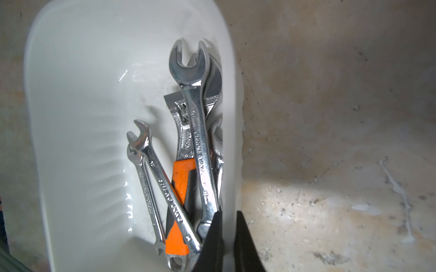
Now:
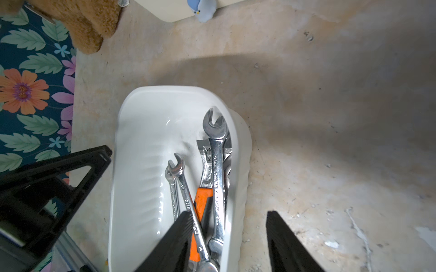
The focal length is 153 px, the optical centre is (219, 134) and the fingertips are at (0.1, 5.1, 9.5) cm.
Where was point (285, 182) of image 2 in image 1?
[297, 140]
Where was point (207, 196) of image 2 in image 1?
[188, 169]
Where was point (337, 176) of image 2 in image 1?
[368, 119]
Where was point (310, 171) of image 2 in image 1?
[331, 119]
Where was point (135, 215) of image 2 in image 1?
[91, 213]
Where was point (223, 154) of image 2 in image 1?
[204, 106]
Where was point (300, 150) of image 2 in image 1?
[316, 94]
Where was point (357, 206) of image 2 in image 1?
[394, 154]
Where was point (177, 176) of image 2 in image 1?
[143, 150]
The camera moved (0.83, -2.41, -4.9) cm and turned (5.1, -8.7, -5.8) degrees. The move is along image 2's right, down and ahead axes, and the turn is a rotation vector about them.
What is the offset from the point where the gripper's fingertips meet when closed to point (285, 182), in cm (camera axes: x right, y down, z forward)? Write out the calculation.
Match in image 1: (297, 140)
Lens distortion: small
Corrected for the turn = (297, 140) rotated by (-5.1, 8.7, 5.8) degrees = (328, 165)
Disparity in x = 328 - 285 = 43 px
Pixels from centre = 328 - 219 = 109 px
Depth = (focal length * move right - pixels from centre * move ahead) / disparity = (153 * 0.83 - 109 * (-4.9)) / 43 = (126.99 - (-534.1)) / 43 = 661.09 / 43 = 15.4 cm
Right of the camera ≈ 6.6 cm
Down from the camera ≈ 4.5 cm
From the fingertips = (right, down, depth) - fingertips = (6.6, 4.5, 15.4) - (0.1, 5.1, 9.5) = (6.5, -0.6, 5.9) cm
Between the fingers? no
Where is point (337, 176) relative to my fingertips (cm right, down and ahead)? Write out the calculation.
Match in image 1: (368, 119)
Lens distortion: small
Corrected for the turn = (368, 119) rotated by (-5.1, 8.7, 5.8) degrees = (422, 150)
Disparity in x = 422 - 337 = 85 px
Pixels from centre = 422 - 219 = 203 px
Depth = (focal length * move right - pixels from centre * move ahead) / disparity = (153 * 0.83 - 203 * (-4.9)) / 85 = (126.99 - (-994.7)) / 85 = 1121.69 / 85 = 13.2 cm
Right of the camera ≈ 10.2 cm
Down from the camera ≈ 3.4 cm
From the fingertips = (right, down, depth) - fingertips = (10.2, 3.4, 13.2) - (0.1, 5.1, 9.5) = (10.1, -1.7, 3.7) cm
Between the fingers? no
